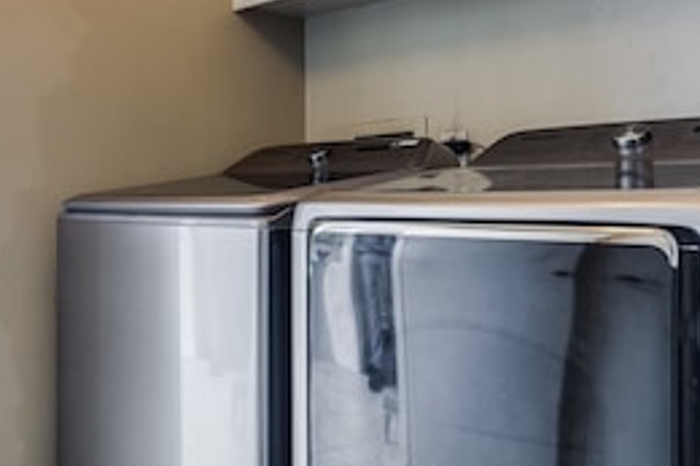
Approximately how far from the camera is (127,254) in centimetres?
155

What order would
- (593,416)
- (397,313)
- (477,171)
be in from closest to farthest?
1. (593,416)
2. (397,313)
3. (477,171)

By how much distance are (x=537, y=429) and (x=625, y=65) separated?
3.37 feet

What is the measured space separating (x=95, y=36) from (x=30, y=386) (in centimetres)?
87

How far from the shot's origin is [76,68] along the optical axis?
72.9 inches

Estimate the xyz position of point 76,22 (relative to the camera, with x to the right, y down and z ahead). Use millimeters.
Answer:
(-679, -519, 1847)

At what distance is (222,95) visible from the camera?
86.1 inches

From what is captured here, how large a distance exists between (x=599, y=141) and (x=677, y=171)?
41cm

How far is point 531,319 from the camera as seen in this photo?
1023 millimetres

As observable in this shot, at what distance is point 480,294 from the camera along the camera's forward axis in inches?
42.2

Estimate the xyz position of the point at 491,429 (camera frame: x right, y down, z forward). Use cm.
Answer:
(18, 26, 107)

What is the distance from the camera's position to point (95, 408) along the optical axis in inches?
64.9

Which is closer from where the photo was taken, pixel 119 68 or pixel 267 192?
pixel 267 192

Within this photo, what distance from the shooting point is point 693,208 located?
900 millimetres

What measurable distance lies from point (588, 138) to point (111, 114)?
1126 millimetres

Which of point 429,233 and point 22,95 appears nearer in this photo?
point 429,233

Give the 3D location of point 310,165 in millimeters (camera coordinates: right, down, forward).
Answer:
(-104, -168, 1914)

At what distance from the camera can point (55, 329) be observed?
181 centimetres

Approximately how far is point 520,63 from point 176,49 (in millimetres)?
896

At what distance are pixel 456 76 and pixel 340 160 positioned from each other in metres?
0.39

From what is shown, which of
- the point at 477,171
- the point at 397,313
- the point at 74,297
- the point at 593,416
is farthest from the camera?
the point at 74,297

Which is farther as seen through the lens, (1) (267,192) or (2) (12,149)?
(2) (12,149)

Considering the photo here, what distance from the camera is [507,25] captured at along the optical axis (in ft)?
6.39
